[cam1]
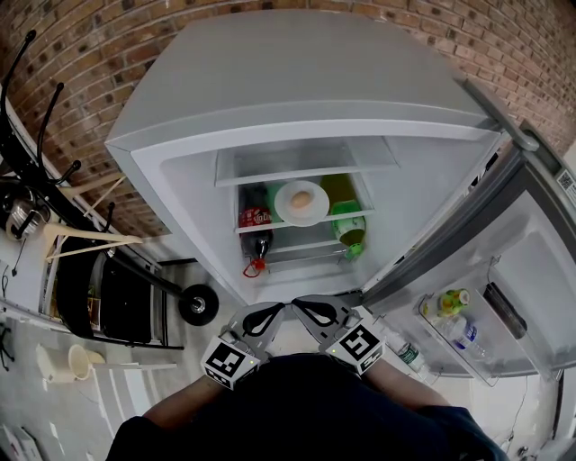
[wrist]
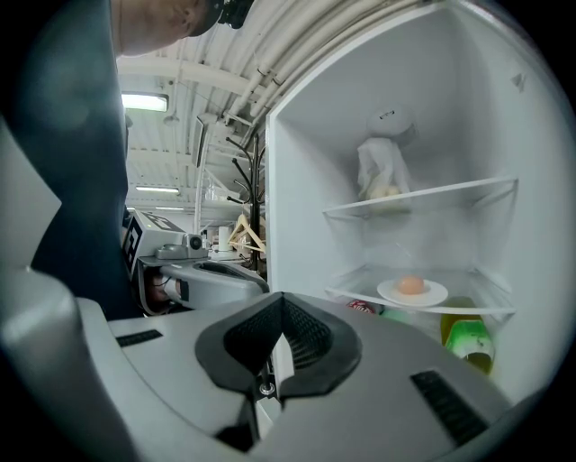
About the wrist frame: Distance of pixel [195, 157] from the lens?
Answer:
Approx. 2290mm.
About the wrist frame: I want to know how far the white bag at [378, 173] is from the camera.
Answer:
Approx. 315mm.
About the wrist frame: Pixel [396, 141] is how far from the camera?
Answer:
Approx. 285mm.
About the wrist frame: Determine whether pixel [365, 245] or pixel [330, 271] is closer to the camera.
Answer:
Pixel [330, 271].
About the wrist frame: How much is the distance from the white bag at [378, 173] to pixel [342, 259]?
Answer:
Approx. 269mm.
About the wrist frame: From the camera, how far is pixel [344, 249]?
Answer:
Approx. 401mm.
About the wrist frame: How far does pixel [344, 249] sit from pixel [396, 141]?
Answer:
Approx. 359mm.
